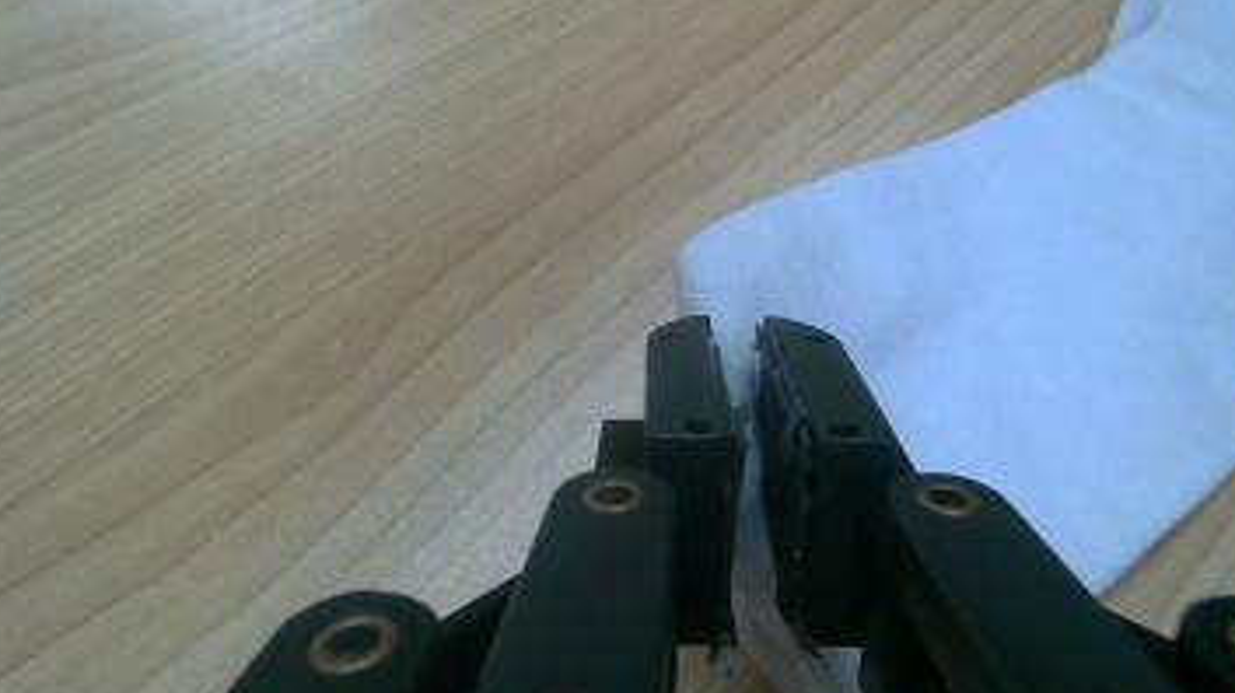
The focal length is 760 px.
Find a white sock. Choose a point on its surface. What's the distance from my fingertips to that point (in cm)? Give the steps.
Where the fingertips would meet: pixel (719, 369), depth: about 10.8 cm
White sock: pixel (1096, 274), depth: about 14.8 cm
Forward = object depth - fingertip depth = 14.8 - 10.8 = 4.0 cm
Right of the fingertips: about 7.6 cm
Down from the fingertips: about -2.0 cm
Distance = sqrt(forward^2 + right^2 + down^2) = sqrt(4.0^2 + 7.6^2 + (-2.0)^2) = 8.8 cm
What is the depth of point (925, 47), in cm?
18.4
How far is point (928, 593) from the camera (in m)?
0.064
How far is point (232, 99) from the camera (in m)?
0.169
